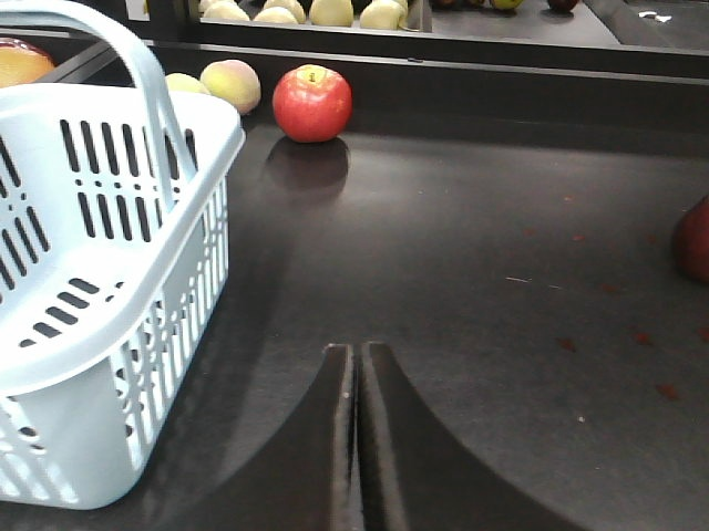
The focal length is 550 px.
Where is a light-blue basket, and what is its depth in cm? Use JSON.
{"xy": [216, 155], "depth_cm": 35.5}
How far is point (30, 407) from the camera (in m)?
0.23
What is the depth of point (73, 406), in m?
0.24
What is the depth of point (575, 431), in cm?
37.1
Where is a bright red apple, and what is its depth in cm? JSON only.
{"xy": [312, 102], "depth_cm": 65.9}
